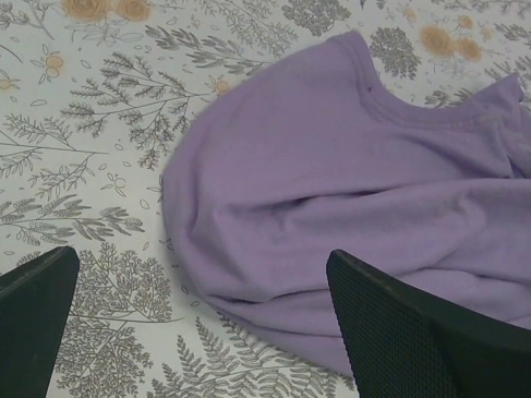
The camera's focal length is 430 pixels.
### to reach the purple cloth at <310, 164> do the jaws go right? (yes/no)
yes

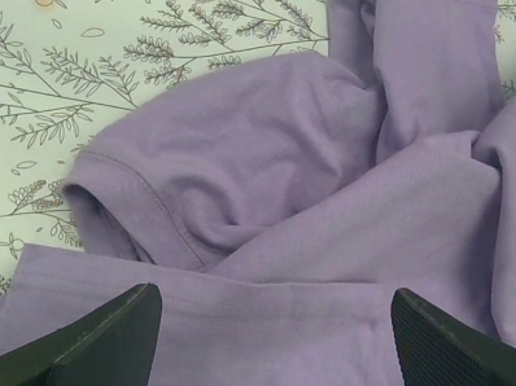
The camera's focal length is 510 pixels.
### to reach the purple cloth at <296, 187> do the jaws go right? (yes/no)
yes

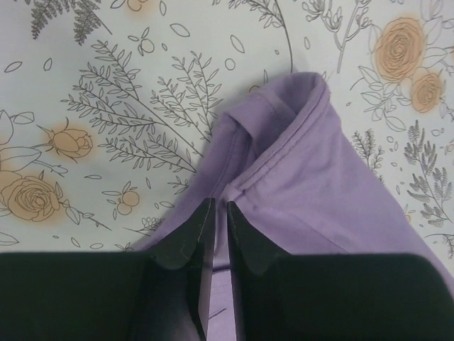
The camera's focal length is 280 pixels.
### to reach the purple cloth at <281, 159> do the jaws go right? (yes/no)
yes

